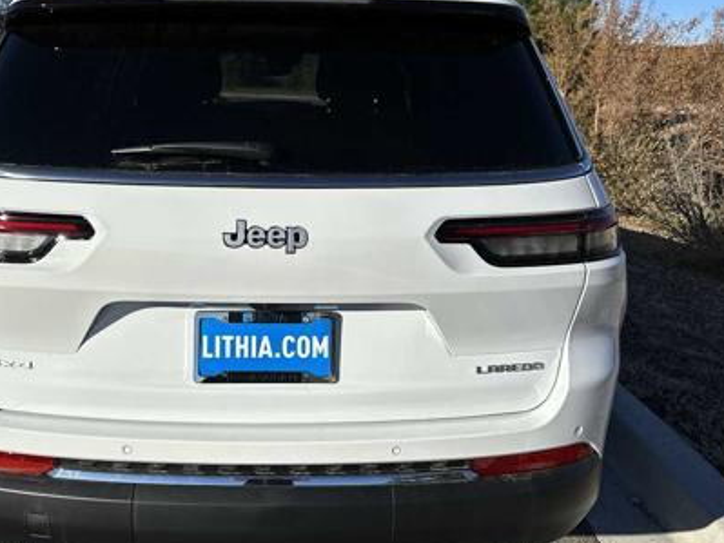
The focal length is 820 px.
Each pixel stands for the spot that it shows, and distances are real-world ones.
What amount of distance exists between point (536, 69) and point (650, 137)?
6.93m

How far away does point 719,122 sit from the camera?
8231 millimetres

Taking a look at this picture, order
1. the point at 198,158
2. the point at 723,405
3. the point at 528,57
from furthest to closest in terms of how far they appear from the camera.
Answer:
the point at 723,405 → the point at 528,57 → the point at 198,158

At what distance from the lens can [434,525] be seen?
2118 mm

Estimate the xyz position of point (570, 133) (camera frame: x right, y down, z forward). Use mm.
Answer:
(569, -380, 2305)

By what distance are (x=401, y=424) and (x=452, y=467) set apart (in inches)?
7.0

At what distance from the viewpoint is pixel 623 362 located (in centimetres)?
436

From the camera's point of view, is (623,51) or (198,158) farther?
(623,51)

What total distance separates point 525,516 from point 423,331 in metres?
0.56

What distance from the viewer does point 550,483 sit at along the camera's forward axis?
7.28 ft

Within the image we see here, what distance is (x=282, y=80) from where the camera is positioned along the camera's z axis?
254cm

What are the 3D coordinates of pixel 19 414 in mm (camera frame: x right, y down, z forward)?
(-870, 365, 2033)

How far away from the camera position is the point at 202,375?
6.65ft

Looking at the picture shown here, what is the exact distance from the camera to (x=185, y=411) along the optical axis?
6.70 ft

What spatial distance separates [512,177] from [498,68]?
1.31 feet

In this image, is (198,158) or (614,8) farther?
(614,8)

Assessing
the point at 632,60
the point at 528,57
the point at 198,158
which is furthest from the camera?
the point at 632,60

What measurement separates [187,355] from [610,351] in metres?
1.12

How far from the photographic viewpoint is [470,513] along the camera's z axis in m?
2.14

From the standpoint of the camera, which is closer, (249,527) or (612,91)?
(249,527)

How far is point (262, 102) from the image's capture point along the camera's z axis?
7.71 ft

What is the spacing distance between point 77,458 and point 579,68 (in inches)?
335

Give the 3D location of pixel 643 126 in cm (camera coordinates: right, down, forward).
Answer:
(295, -154, 892)
